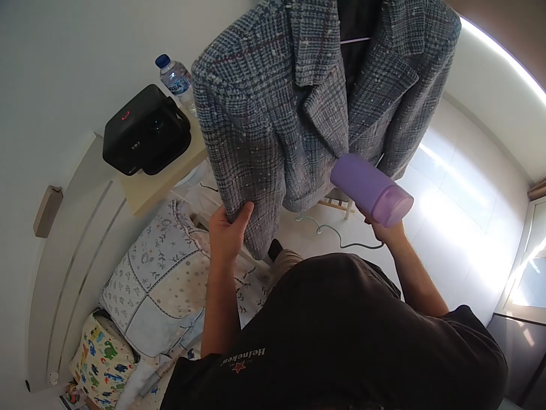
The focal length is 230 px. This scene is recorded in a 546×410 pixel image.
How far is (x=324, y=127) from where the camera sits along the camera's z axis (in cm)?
33.6

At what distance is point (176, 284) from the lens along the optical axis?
0.739 metres

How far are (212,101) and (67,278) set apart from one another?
0.928 metres

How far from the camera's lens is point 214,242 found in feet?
1.384

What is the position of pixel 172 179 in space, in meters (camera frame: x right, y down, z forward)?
(-0.277, -0.071, 0.590)

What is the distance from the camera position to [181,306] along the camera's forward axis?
747mm

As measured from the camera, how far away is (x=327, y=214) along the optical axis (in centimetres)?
151.0

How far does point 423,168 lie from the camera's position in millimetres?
1392

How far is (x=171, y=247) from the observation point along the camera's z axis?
0.785 meters

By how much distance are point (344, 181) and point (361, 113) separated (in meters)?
0.140

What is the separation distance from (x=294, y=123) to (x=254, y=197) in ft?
0.563

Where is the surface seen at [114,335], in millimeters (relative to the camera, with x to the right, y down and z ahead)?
(-726, 582, 735)

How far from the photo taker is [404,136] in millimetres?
453

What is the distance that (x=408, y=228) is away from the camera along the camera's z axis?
4.312 ft

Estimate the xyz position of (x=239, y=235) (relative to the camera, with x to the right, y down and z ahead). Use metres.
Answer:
(-0.063, 0.055, 0.421)

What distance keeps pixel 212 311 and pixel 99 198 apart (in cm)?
56.8

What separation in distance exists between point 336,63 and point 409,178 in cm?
141.1

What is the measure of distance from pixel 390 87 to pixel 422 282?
1.154 feet
